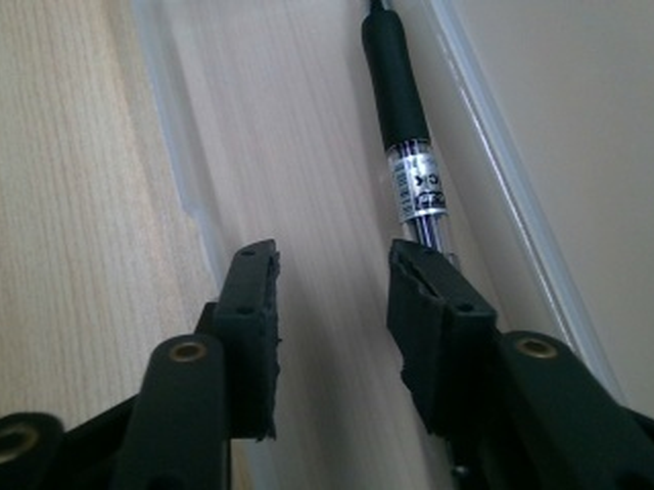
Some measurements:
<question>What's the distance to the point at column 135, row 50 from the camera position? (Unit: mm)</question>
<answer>124 mm</answer>
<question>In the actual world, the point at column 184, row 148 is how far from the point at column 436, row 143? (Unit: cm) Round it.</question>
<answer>7 cm</answer>
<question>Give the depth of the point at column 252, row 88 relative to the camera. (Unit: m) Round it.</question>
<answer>0.12 m</answer>
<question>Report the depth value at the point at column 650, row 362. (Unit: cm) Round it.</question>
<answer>12 cm</answer>
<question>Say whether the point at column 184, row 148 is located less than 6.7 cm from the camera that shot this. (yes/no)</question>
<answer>no</answer>
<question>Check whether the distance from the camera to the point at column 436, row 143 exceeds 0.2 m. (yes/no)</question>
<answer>no</answer>
